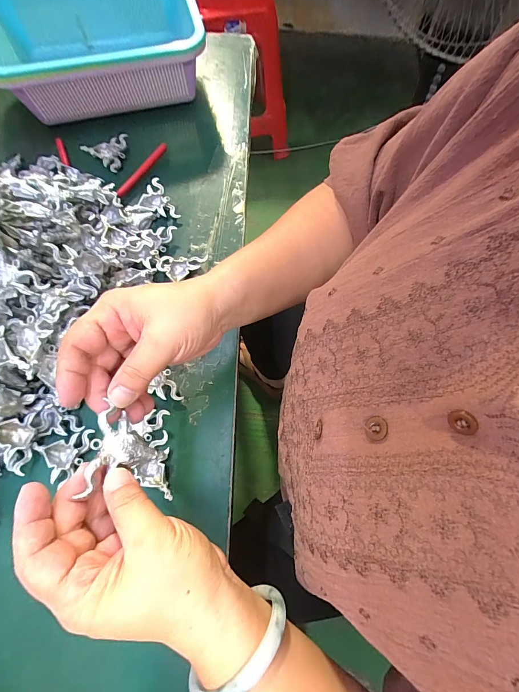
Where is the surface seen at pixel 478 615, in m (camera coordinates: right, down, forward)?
(0.085, 0.105, 0.110)

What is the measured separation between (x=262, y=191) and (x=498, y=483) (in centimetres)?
140.6

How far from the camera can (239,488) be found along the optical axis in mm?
949

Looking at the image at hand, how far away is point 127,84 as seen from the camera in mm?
449

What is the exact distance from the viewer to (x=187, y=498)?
308 millimetres

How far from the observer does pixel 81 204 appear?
0.40 metres

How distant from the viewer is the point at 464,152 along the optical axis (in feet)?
0.58

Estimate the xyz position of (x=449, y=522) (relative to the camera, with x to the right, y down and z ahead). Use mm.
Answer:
(82, 76, 125)

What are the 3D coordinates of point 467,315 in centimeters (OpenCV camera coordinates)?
(10.0, -1.4, 14.6)

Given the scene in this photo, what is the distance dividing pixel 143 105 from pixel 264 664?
61.7 cm

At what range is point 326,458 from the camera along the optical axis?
0.18m

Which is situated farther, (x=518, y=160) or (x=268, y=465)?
(x=268, y=465)

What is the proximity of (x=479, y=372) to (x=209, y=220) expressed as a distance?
37.3 centimetres

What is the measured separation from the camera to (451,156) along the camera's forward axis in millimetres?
182

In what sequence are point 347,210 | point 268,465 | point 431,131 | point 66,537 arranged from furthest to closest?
1. point 268,465
2. point 347,210
3. point 431,131
4. point 66,537

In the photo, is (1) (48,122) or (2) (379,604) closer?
(2) (379,604)

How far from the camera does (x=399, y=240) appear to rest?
0.19m

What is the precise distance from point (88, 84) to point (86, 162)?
84 mm

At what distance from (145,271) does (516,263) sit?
33.3cm

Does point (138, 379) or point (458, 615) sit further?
point (138, 379)

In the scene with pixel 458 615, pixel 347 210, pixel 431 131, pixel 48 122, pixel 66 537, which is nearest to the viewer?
pixel 458 615

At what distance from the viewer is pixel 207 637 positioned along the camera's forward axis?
16.5 centimetres

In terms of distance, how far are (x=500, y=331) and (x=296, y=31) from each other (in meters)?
2.04
